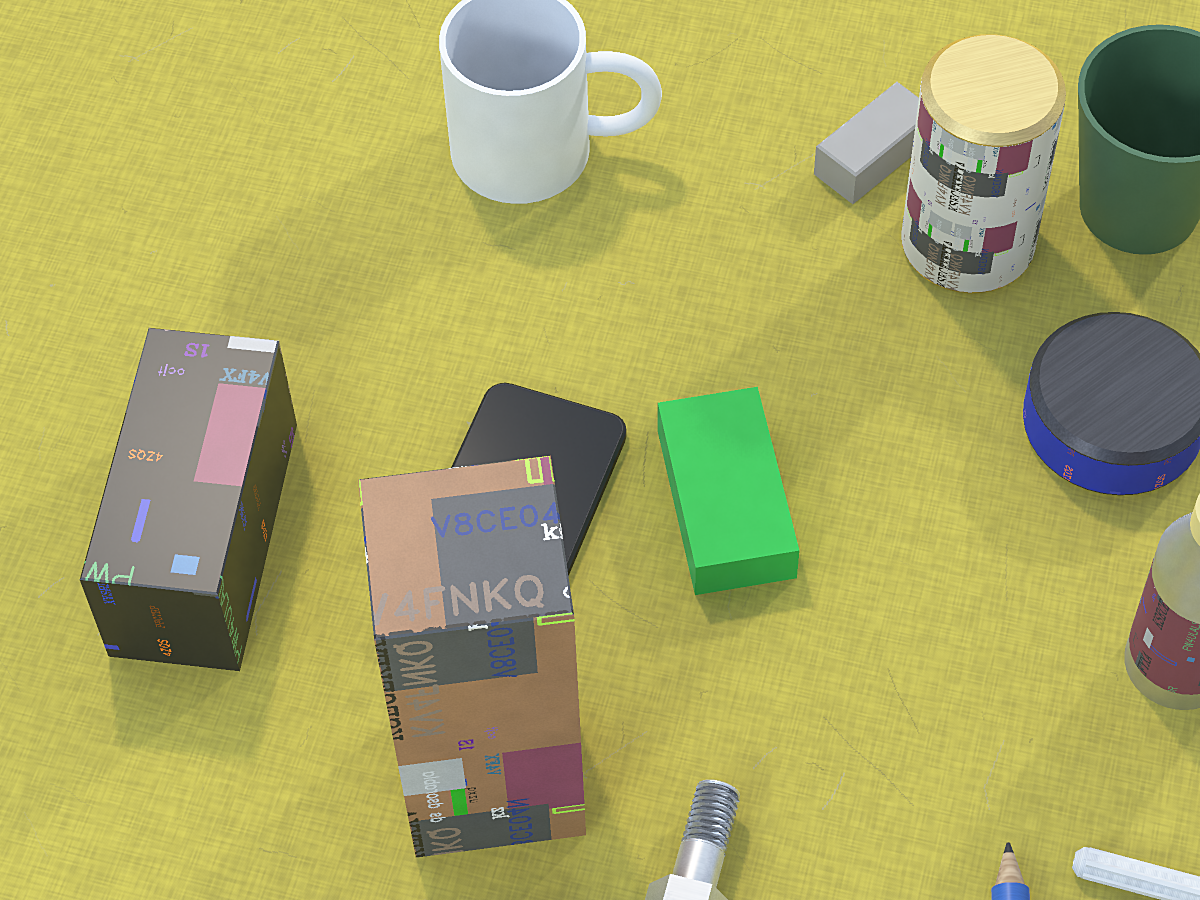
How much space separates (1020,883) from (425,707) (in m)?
0.273

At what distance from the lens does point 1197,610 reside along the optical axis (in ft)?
3.583

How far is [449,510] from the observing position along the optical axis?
995mm

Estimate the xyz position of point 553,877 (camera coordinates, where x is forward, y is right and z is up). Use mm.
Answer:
(1128, -20, -183)

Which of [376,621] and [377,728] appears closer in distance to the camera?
[376,621]

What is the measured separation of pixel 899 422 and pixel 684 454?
11.1 cm

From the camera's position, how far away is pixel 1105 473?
3.958 feet

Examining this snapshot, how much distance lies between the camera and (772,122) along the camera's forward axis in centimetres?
134.7

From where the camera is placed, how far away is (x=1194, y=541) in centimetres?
107.9

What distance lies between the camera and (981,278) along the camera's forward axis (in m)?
1.273

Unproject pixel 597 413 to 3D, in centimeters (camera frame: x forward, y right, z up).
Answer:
(124.5, -0.1, 1.7)

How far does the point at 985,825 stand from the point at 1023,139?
1.008 ft

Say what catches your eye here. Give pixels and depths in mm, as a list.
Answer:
- box (477, 652): 985 mm

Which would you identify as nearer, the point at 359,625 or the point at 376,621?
the point at 376,621

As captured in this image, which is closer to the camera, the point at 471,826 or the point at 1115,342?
the point at 471,826

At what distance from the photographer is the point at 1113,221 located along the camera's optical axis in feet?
4.200

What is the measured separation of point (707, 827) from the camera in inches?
43.87

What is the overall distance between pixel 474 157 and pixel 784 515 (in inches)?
9.92
